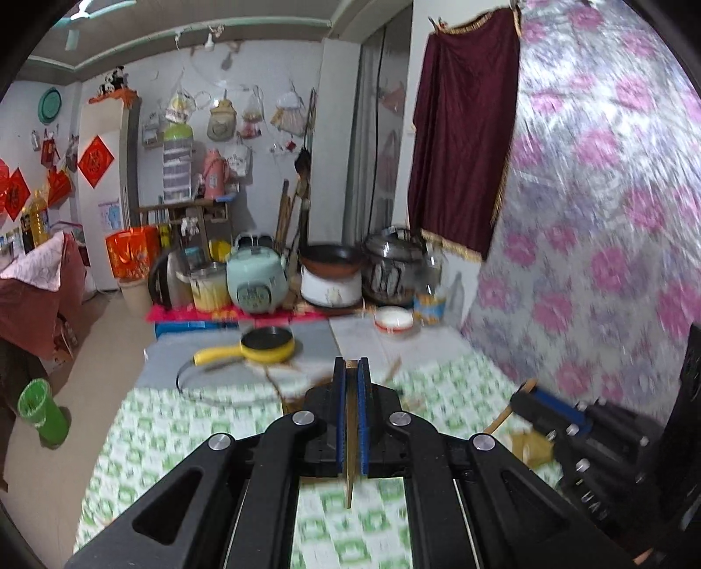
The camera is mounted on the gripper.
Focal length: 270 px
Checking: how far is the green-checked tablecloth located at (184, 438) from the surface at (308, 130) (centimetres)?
228 centimeters

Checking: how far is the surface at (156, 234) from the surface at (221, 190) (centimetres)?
59 centimeters

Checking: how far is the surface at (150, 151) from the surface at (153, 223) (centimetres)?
67 centimeters

